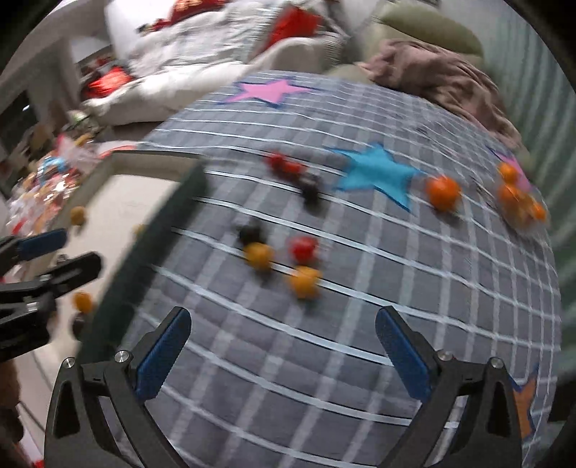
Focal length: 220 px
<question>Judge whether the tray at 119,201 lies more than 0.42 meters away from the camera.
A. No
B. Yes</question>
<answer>A</answer>
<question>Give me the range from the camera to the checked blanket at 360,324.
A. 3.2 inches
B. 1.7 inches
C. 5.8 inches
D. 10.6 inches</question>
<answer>C</answer>
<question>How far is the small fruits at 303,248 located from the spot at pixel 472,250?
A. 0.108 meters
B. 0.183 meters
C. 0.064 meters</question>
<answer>B</answer>
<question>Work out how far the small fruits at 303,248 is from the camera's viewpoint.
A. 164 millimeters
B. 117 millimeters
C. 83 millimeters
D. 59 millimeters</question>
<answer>A</answer>
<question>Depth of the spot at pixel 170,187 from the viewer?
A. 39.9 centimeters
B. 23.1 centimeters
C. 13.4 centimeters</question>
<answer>B</answer>
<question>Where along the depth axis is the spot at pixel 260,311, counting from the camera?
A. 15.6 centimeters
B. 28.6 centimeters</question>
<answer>A</answer>
